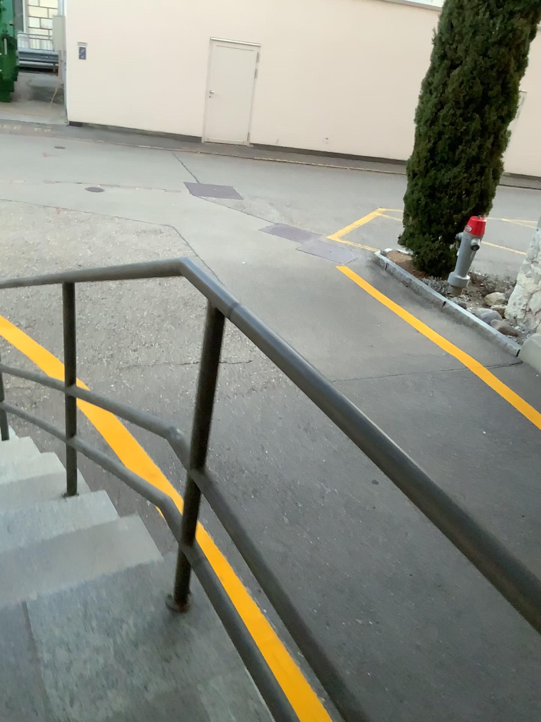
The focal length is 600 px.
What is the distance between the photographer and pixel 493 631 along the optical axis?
9.15ft

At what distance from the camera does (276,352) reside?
37.8 inches

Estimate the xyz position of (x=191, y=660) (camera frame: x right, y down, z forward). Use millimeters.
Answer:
(-193, 758, 1486)

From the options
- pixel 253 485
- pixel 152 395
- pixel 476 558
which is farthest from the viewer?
pixel 152 395

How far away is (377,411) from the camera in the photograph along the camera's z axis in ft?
14.0

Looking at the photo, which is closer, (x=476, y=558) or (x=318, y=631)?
(x=476, y=558)

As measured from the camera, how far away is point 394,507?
3.44 meters

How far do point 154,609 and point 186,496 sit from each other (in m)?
0.39

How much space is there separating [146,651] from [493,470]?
2.92 metres

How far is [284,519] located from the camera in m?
3.24

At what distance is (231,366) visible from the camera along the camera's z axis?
14.9 ft

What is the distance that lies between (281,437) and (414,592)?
129 centimetres

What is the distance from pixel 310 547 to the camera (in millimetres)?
3088

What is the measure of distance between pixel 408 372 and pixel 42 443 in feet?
9.26

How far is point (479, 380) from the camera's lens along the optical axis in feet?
16.2

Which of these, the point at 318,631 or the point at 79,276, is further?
the point at 318,631

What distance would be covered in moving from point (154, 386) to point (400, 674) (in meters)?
2.39

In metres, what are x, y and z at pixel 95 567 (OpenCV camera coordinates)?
(-0.53, 0.65, 1.84)

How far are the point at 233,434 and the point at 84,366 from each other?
4.36ft

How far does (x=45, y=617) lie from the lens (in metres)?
1.54

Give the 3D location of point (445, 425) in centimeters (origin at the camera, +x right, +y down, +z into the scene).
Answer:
(124, 51, 425)

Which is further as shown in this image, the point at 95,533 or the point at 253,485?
the point at 253,485

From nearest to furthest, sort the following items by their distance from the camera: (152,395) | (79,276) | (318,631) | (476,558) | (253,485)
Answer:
(476,558), (79,276), (318,631), (253,485), (152,395)
